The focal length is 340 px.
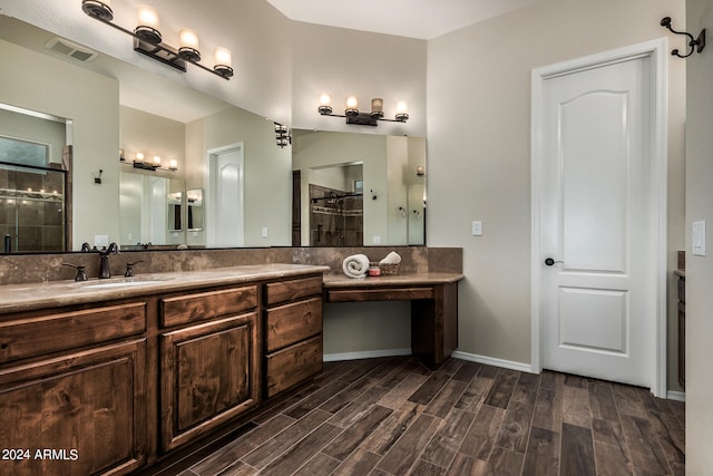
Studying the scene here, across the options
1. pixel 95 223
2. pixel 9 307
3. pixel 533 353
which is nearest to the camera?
pixel 9 307

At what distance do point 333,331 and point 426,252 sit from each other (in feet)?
3.57

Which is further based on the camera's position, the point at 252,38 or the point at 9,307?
the point at 252,38

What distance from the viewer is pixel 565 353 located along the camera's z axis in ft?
8.70

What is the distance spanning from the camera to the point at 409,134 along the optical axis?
3139mm

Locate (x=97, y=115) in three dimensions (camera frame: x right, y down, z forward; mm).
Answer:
(-1404, -664, 1861)

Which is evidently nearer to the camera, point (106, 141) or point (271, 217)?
point (106, 141)

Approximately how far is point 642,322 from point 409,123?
235cm

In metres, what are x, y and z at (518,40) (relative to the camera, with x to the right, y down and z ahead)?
(1.31, -1.59, 2.77)

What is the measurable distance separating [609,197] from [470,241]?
102 centimetres

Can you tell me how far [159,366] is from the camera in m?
1.51

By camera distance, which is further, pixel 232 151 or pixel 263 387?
pixel 232 151

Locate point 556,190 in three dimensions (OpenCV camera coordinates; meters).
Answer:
(1.55, -0.37, 2.66)

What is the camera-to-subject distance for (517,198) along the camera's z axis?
274cm

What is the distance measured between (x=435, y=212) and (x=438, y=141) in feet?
2.12

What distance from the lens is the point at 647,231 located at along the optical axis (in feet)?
7.69

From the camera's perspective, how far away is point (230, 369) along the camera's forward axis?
1.81 m

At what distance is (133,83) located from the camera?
2014 mm

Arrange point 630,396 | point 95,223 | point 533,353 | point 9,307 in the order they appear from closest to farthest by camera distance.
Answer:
point 9,307
point 95,223
point 630,396
point 533,353

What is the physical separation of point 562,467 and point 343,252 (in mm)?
2018

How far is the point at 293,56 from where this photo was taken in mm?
2951

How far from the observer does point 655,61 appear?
2.28 meters

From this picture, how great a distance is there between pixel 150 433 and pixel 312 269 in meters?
1.23
